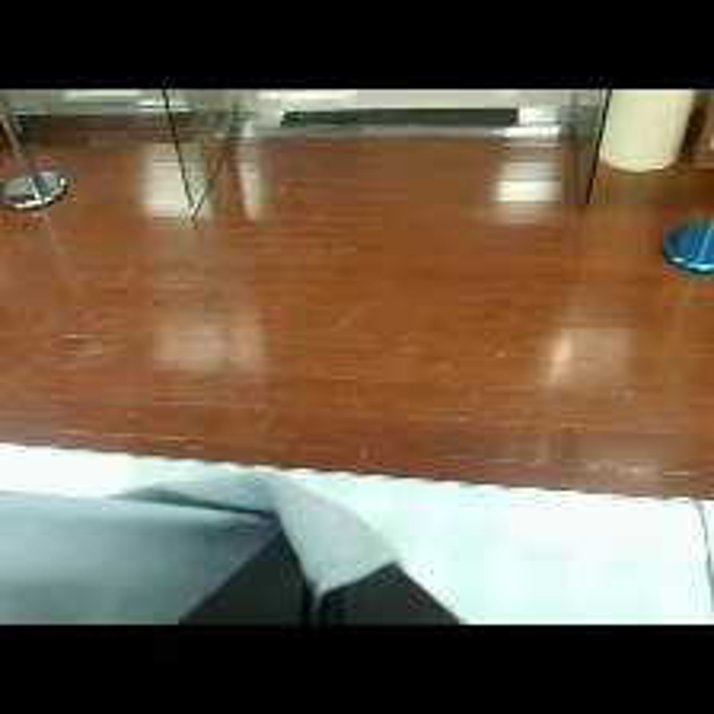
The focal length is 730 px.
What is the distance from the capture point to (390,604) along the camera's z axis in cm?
14.0
